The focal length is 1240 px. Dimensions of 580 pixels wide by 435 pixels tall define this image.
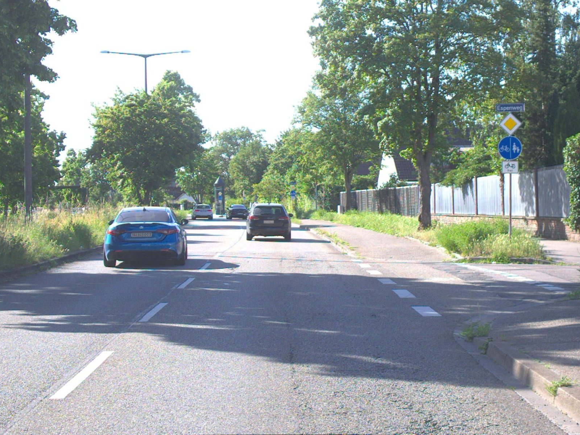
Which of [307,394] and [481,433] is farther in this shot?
[307,394]

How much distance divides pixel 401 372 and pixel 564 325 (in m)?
4.11

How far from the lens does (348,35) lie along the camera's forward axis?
4098cm

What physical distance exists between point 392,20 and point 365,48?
3.38 meters

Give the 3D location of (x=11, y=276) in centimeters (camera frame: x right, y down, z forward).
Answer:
(-552, 115, 2458)

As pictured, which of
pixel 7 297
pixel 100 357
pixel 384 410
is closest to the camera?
pixel 384 410

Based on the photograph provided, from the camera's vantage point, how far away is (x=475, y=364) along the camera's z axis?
1181cm

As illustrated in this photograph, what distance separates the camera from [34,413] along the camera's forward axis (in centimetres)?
922

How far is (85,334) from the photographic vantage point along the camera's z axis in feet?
48.5

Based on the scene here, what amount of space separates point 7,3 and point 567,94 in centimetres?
2622

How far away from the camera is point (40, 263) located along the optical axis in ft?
91.4

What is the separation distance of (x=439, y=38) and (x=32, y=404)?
3173 centimetres

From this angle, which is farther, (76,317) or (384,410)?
(76,317)

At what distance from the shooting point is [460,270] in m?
27.2

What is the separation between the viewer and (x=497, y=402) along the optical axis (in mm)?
9716

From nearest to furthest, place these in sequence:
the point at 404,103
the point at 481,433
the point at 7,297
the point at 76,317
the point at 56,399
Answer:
the point at 481,433 < the point at 56,399 < the point at 76,317 < the point at 7,297 < the point at 404,103

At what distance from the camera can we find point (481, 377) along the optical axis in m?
11.1

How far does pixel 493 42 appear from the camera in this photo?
135 feet

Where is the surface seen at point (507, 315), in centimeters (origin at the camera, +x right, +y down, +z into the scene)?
(296, 133, 1686)

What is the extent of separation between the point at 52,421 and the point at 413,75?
31898mm

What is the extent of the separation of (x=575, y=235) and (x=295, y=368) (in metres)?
26.8

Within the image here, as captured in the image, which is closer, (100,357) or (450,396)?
(450,396)

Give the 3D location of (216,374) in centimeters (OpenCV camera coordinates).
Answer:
(-66, 141, 1129)
